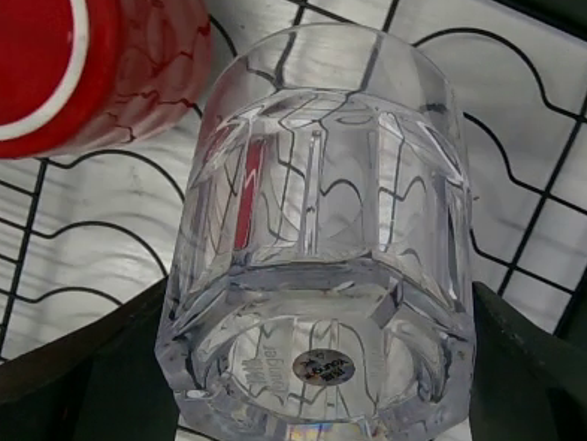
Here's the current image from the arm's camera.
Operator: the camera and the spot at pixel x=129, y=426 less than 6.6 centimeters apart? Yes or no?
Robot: no
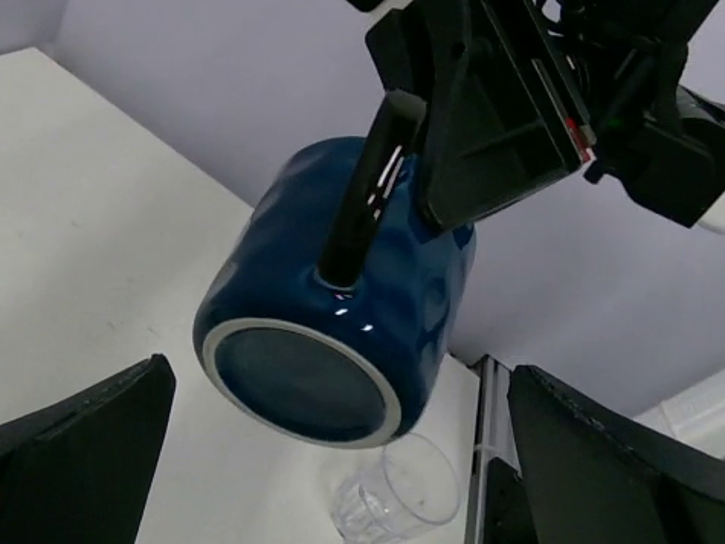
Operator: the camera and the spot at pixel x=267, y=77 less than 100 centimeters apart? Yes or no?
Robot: yes
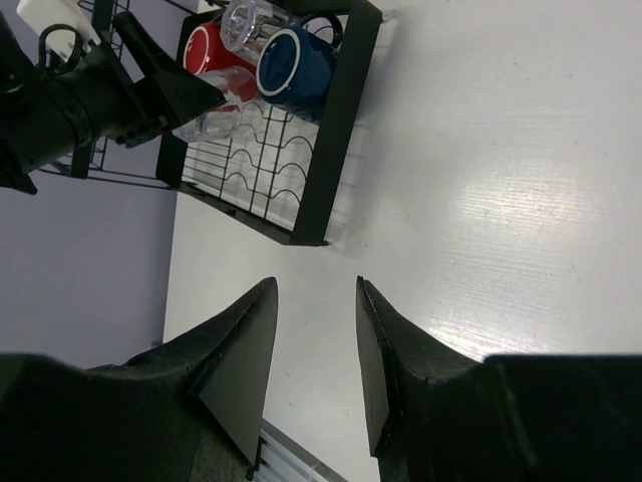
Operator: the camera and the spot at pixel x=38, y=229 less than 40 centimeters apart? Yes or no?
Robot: no
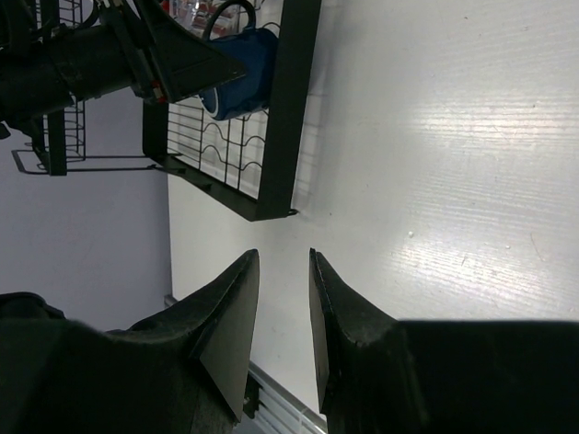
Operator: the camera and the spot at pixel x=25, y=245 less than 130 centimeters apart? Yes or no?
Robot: yes
